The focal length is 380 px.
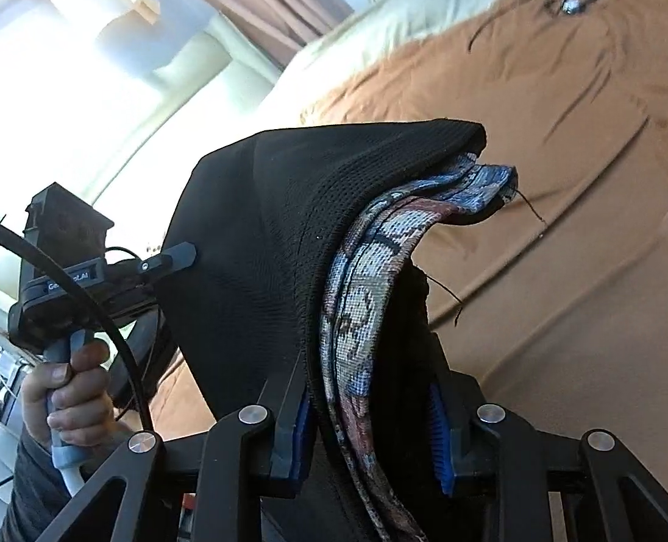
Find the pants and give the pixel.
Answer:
[277, 251]

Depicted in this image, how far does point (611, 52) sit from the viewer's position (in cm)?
27.3

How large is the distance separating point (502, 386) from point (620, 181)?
0.17m

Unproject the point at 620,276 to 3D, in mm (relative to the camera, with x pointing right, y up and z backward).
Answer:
(166, -6, -177)

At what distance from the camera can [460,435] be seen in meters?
0.07

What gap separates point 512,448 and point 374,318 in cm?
3.9

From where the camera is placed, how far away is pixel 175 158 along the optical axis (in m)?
1.37

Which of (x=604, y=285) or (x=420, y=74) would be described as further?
(x=420, y=74)

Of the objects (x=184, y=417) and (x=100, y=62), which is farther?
(x=100, y=62)

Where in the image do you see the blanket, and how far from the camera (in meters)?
[649, 203], 0.184 meters

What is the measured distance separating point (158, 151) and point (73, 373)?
4.456 feet

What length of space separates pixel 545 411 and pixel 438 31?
778 mm

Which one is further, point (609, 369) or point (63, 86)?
point (63, 86)

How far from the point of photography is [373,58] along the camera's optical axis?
0.81 m

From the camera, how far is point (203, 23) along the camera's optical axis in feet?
4.79

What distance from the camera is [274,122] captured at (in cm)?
100.9

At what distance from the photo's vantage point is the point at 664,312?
0.15 meters

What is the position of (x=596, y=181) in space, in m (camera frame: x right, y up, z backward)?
(0.192, 0.063, -0.226)

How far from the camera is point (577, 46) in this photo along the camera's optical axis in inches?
12.47
